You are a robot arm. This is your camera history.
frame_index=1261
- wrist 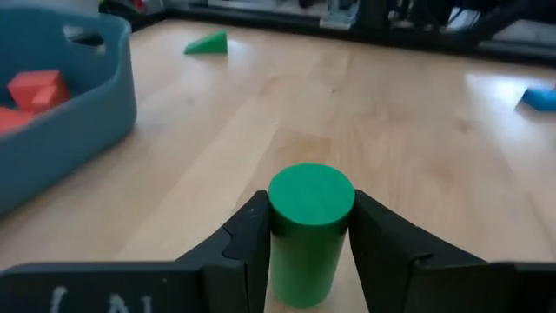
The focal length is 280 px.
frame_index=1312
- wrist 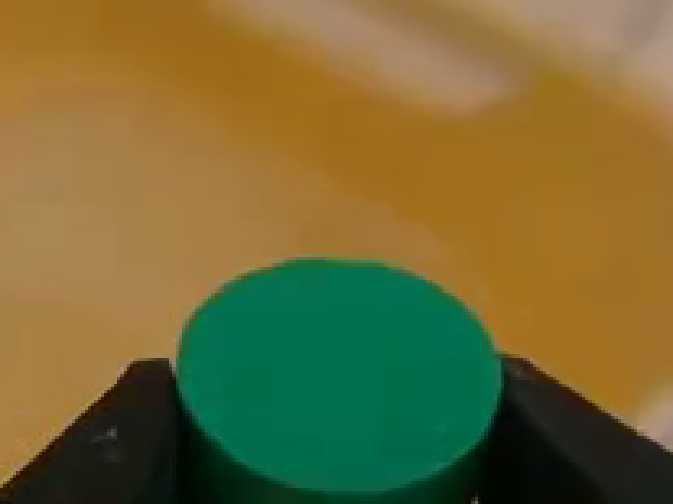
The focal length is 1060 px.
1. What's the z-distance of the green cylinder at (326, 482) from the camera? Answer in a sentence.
From the lens, the green cylinder at (326, 482) is about 8.8 cm away.
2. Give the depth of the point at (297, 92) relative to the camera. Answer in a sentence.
Looking through the camera, the point at (297, 92) is about 19.8 cm away.
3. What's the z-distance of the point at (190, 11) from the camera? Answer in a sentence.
The distance from the camera to the point at (190, 11) comes out to 18.1 cm.
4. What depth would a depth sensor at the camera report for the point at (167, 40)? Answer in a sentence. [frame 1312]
Looking through the camera, the point at (167, 40) is about 19.1 cm away.
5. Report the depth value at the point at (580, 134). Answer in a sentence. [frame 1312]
The estimated depth of the point at (580, 134) from the camera is 17.6 cm.
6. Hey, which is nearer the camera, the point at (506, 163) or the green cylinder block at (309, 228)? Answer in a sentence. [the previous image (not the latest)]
Of the green cylinder block at (309, 228) and the point at (506, 163), the one nearer the lens is the green cylinder block at (309, 228).
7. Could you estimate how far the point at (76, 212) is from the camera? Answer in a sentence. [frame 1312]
The z-distance from the camera to the point at (76, 212) is 19.7 cm.
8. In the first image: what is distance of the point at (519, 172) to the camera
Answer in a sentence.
Seen from the camera, the point at (519, 172) lies at a depth of 21.5 cm.
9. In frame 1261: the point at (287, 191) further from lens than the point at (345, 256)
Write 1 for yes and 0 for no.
0
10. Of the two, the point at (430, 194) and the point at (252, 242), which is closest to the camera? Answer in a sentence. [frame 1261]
Between the point at (430, 194) and the point at (252, 242), the one more in the foreground is the point at (252, 242).
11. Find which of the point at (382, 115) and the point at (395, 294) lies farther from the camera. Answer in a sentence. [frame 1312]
Given the point at (382, 115) and the point at (395, 294), the farther one from the lens is the point at (382, 115).
